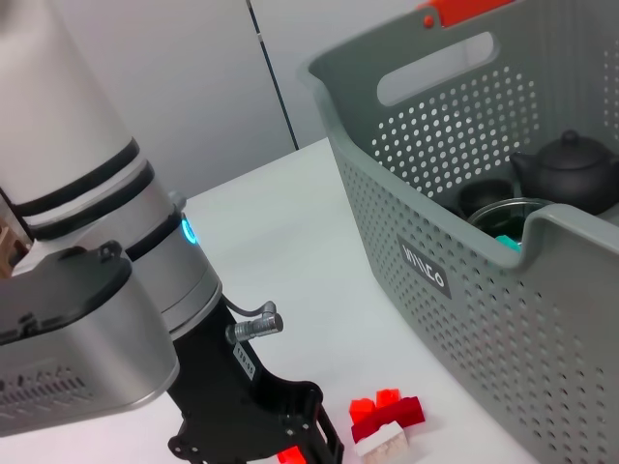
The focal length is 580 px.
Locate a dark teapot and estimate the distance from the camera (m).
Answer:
(569, 174), 0.484 m

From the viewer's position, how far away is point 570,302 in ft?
0.744

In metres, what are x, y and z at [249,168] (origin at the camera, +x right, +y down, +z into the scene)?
(-0.104, -0.105, 0.926)

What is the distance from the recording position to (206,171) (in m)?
0.900

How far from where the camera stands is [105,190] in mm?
239

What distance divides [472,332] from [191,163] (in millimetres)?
647

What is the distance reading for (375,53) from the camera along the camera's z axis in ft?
1.519

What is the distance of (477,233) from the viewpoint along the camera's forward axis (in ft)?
0.867

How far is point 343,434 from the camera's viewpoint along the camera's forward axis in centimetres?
39.2

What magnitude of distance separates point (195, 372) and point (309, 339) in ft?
0.657

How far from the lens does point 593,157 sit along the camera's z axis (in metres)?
0.484

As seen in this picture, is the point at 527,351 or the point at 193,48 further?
the point at 193,48

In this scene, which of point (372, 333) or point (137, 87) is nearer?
point (372, 333)

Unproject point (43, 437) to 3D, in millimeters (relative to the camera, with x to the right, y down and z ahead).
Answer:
(-220, 164, 478)

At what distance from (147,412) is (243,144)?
1.710ft

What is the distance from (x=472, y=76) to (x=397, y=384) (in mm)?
267

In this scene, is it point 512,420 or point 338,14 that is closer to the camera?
point 512,420

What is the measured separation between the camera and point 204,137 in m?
0.879
